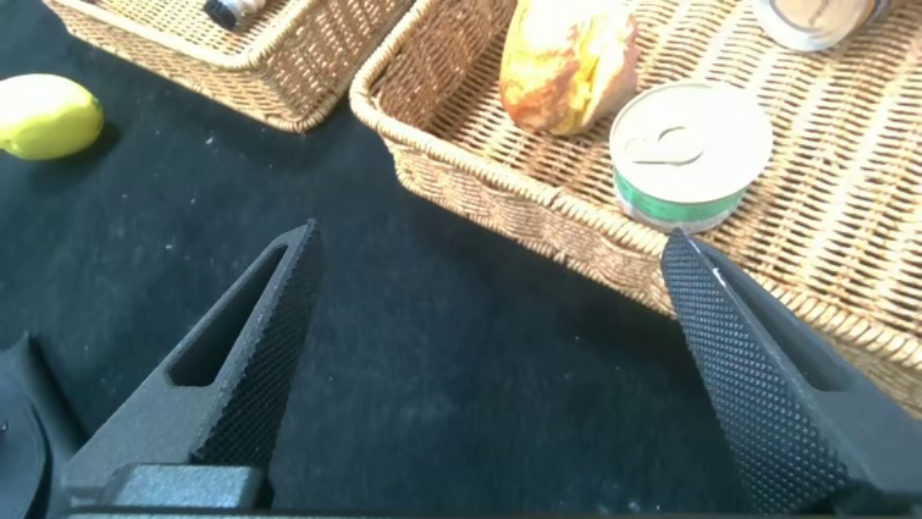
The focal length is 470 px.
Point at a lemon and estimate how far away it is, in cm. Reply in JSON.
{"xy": [52, 120], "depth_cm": 37.1}
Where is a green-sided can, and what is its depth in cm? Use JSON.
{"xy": [689, 143], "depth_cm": 20.9}
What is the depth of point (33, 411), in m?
0.291
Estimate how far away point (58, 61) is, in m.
0.489
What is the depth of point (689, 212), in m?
0.206
